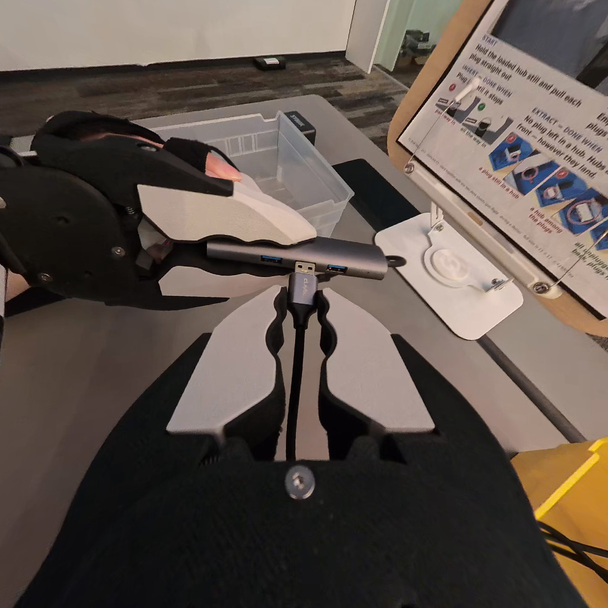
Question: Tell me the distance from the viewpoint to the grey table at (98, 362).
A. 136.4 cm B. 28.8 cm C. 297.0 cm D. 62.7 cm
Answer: B

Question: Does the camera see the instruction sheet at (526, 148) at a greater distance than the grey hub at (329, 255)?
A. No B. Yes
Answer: B

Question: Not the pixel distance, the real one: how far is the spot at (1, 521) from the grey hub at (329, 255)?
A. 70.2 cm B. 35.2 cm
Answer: B

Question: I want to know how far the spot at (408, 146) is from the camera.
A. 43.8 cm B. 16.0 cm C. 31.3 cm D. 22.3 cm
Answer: C

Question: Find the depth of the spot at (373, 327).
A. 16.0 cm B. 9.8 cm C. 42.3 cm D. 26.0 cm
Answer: B

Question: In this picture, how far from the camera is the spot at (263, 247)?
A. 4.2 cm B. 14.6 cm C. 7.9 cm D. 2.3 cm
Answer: B

